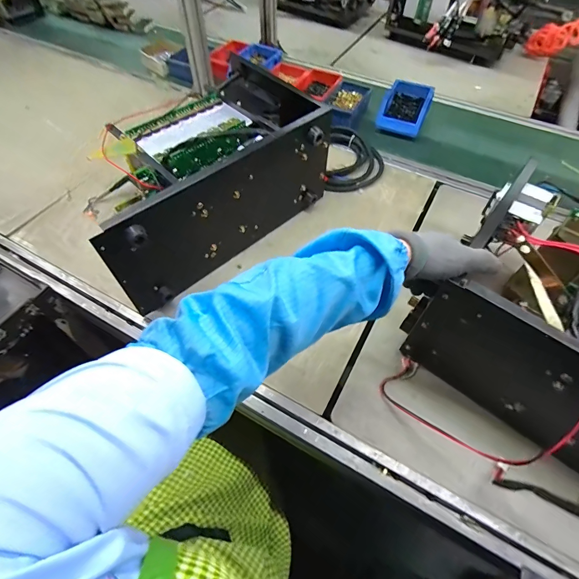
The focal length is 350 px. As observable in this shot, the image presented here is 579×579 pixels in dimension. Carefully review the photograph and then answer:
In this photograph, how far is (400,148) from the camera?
35.53 inches

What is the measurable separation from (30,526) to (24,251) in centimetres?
70.1

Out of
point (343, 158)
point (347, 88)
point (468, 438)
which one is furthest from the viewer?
point (347, 88)

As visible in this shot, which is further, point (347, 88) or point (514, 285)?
point (347, 88)

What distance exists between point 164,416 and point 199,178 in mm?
364

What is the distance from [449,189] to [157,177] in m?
0.620

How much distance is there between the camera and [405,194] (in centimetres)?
77.8

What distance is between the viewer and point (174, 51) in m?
1.089

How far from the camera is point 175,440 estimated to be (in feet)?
0.772

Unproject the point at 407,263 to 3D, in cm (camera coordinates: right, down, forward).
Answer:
(12.5, -2.8, 36.9)

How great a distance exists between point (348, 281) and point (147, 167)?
420 mm

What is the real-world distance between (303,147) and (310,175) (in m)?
0.078

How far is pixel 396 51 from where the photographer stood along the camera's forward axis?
1154mm

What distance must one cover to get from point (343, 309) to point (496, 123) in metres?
0.947

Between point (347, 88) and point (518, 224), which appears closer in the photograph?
point (518, 224)

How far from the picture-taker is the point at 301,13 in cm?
141.2

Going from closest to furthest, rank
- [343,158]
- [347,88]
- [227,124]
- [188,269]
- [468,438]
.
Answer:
[468,438] → [188,269] → [227,124] → [343,158] → [347,88]

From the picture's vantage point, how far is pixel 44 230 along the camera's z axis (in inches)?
28.52

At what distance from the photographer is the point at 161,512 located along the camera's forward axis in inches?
20.37

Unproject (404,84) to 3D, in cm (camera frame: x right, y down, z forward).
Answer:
(30.5, -54.4, 92.6)

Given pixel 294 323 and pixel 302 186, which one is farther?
pixel 302 186

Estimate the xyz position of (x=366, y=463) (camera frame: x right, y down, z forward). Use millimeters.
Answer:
(106, 239, 480)

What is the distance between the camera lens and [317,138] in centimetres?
60.2
